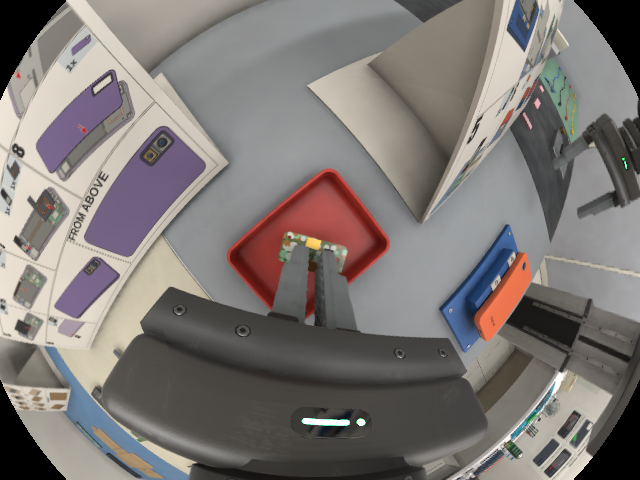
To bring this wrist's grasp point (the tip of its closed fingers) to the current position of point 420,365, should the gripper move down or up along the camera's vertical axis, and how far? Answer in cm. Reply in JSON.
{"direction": "down", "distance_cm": 2.7}

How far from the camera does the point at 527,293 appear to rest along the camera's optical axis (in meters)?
0.432

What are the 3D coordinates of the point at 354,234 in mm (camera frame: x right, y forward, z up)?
(33, 199, 5)

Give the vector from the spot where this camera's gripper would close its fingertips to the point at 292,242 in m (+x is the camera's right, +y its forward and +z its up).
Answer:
(-0.014, 0.001, 0.013)

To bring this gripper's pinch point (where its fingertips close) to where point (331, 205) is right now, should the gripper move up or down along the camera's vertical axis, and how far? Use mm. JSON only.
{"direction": "up", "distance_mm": 47}

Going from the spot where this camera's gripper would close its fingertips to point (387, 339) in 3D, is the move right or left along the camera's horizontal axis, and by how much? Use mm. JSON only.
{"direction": "right", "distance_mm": 29}

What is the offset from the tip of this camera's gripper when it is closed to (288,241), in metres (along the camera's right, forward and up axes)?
(-0.017, 0.001, 0.013)

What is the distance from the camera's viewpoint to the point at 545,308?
34.2cm

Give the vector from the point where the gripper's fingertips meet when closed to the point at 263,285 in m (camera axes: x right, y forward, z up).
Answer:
(-0.048, 0.040, -0.029)

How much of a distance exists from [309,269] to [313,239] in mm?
22

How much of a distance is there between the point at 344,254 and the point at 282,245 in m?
0.047

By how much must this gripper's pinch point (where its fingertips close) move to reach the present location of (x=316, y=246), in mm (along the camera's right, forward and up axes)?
(3, 3, 10)

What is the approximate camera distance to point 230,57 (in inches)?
6.67

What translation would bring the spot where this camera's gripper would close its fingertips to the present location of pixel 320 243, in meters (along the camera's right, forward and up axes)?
(0.006, 0.003, 0.012)

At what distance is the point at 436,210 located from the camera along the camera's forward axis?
21.1 centimetres

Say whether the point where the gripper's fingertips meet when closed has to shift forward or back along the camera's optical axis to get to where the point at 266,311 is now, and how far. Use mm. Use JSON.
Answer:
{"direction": "forward", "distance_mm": 49}

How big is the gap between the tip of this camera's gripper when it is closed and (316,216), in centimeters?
5.5

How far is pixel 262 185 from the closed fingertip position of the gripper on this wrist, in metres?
0.090

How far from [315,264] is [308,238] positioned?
0.065 feet

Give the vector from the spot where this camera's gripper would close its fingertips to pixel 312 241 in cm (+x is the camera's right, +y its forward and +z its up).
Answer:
(0.0, 0.2, 1.3)
